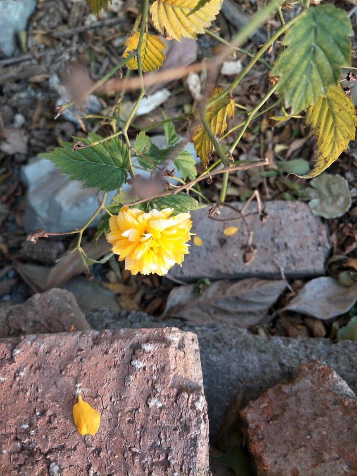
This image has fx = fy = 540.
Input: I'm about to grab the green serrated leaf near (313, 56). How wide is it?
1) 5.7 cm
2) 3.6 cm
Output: 2) 3.6 cm
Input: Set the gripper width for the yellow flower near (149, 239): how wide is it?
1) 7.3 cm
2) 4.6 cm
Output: 2) 4.6 cm
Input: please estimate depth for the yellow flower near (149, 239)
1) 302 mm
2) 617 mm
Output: 1) 302 mm
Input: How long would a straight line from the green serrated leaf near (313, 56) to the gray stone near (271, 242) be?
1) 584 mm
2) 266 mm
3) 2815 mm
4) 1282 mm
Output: 2) 266 mm
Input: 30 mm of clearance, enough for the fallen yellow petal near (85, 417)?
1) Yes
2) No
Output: 1) Yes
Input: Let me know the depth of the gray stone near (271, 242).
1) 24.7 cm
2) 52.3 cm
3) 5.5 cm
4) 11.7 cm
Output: 2) 52.3 cm
